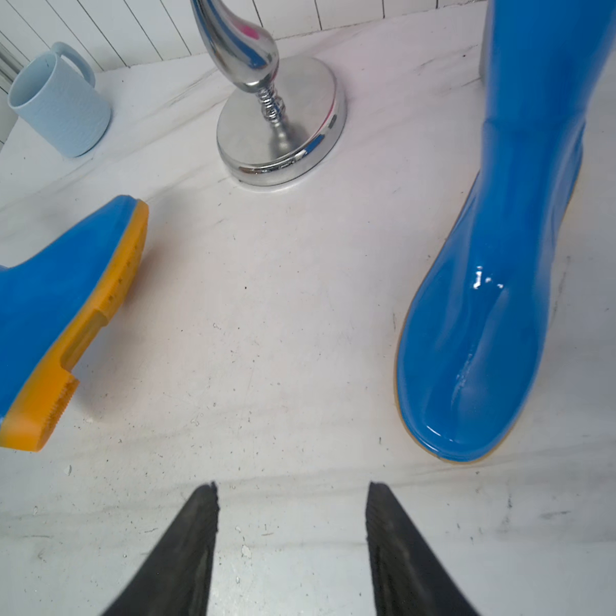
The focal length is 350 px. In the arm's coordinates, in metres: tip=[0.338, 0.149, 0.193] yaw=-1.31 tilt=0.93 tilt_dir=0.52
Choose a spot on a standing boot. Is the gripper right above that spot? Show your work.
Standing boot: pixel (499, 299)
Going straight down, the gripper lands at: (371, 486)
Error right in the image: about 0.088 m
Error up in the image: about 0.092 m
Image right, in the arm's axes = (cos(yaw), sin(yaw)) = (cos(-1.31), sin(-1.31)) = (0.258, -0.966)
Image up, in the arm's axes = (-sin(yaw), cos(yaw)) = (0.966, 0.258)
Move = error right * image right + error up * image up = 0.088 * (0.258, -0.966) + 0.092 * (0.966, 0.258) = (0.112, -0.061) m
Target = tip + move = (0.338, 0.149) + (0.112, -0.061) = (0.450, 0.088) m
Length of the move = sqrt(0.112^2 + (-0.061)^2) = 0.128 m
Lined up (within 0.02 m)? 0.128 >= 0.02, so no
